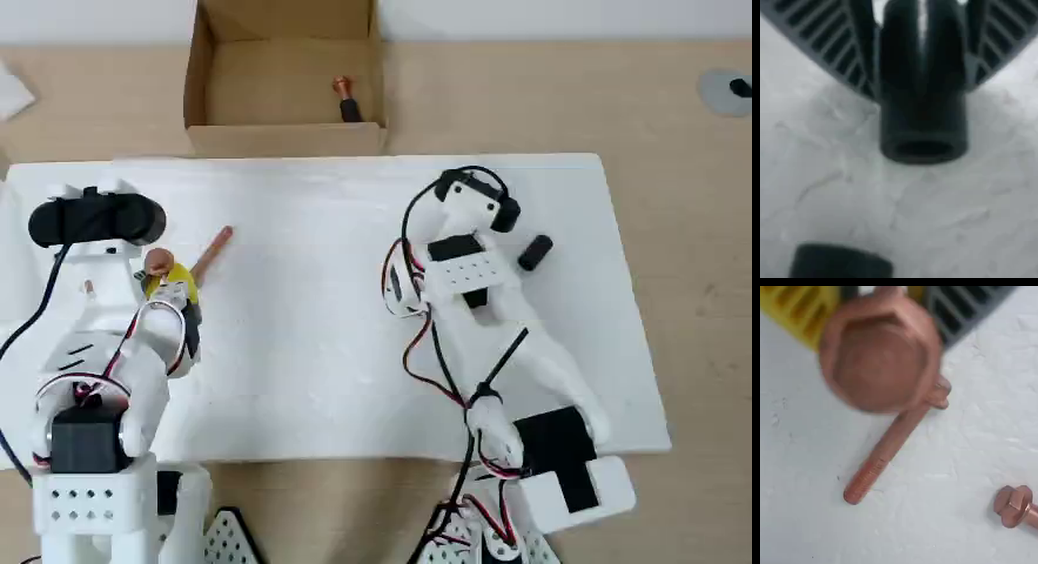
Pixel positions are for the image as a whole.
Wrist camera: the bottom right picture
Could you tell me how far apart the point at column 1017, row 469 and the point at column 841, row 526 really are?
Close to 11.4 centimeters.
How far is it from the point at column 833, row 521 over to the point at column 774, row 496?
They're about 4.0 centimeters apart.
Range to the point at column 833, row 521?
18.1 centimeters, roughly.
what is distance between the point at column 1007, row 369 and the point at column 992, row 538
About 10.2 centimeters apart.
Does the point at column 1017, row 469 sit beyond the 12 centimeters mark from the camera? True or false?
true
